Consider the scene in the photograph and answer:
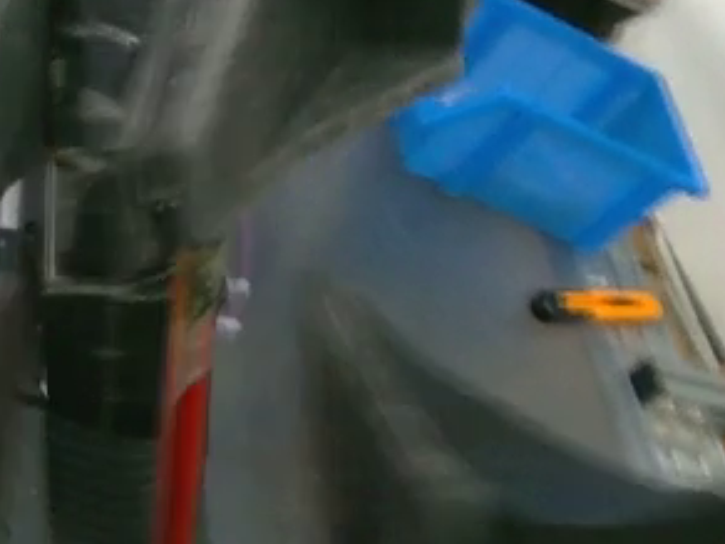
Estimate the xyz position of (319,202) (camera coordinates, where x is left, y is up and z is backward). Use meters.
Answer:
(0.033, 0.052, -0.722)

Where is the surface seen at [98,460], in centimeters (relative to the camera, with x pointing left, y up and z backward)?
(3.5, -2.5, -12.7)

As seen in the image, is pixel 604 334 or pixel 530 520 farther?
pixel 604 334

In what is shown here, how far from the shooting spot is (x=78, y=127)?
115mm

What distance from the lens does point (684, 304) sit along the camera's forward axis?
109.50 inches

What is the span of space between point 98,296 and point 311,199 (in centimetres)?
60.0

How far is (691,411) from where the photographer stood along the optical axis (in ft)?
2.719

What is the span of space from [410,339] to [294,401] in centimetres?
12.9

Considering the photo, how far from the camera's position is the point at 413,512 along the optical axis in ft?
0.244

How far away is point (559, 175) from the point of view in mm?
831

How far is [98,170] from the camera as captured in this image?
0.372 ft

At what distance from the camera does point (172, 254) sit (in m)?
0.121

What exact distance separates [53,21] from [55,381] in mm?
46

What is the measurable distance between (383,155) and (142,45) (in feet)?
2.331

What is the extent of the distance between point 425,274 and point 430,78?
59.3 centimetres

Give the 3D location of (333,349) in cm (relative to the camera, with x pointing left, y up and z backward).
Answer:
(0.4, -0.9, -11.5)

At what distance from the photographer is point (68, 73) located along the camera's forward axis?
0.115m

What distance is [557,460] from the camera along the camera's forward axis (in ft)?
0.278

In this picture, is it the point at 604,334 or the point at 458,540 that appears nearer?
the point at 458,540

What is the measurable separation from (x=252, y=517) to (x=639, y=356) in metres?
0.433

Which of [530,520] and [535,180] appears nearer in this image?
[530,520]
